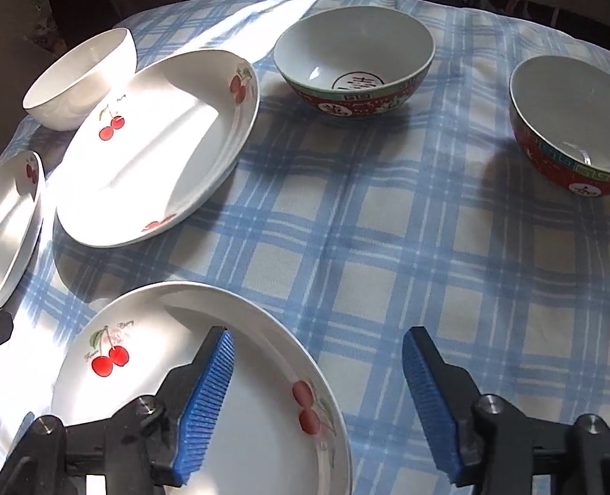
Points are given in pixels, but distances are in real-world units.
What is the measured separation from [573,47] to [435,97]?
0.210m

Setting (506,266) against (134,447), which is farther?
(506,266)

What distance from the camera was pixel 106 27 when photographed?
85.1 cm

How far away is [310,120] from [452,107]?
0.105 metres

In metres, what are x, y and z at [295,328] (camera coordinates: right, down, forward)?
(-0.005, 0.044, 0.195)

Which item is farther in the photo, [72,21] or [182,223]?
[72,21]

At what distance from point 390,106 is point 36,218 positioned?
291 mm

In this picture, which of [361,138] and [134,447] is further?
[361,138]

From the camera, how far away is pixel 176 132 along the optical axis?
276 mm

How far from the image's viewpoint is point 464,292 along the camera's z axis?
18.5cm

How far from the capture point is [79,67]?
12.93 inches

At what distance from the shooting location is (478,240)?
0.194 meters

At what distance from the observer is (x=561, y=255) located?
17.8 centimetres

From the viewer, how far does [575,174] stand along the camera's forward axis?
15.7 cm

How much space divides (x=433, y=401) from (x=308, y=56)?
261 millimetres

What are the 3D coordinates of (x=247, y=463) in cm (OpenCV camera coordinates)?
(-3.2, 11.5, 16.8)

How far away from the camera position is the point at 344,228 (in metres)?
0.214

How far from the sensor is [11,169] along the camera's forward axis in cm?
29.8

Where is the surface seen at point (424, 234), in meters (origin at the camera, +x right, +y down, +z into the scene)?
(0.069, -0.007, 0.202)

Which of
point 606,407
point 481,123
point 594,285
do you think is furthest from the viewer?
point 481,123

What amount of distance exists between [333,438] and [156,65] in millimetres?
325

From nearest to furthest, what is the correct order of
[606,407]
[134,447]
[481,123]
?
[134,447] → [606,407] → [481,123]

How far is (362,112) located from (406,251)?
0.315 ft
